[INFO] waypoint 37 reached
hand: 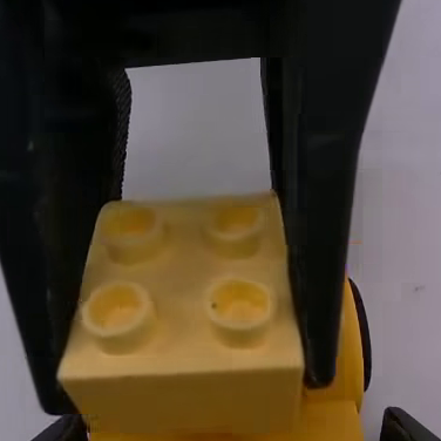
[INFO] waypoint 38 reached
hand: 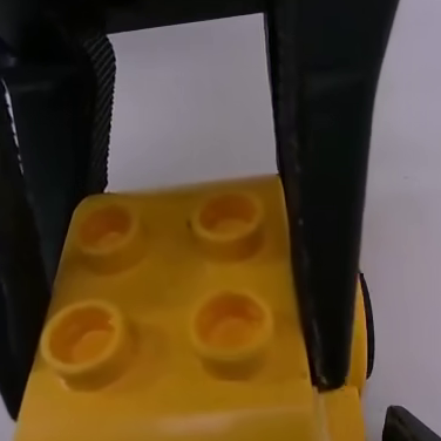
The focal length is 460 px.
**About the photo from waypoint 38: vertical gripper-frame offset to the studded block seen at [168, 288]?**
Approximately 4 centimeters up.

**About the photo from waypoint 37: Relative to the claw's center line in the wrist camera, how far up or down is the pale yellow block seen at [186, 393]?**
3 centimeters up.

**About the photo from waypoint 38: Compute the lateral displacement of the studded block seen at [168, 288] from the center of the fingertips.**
It's 1 centimeter to the left.

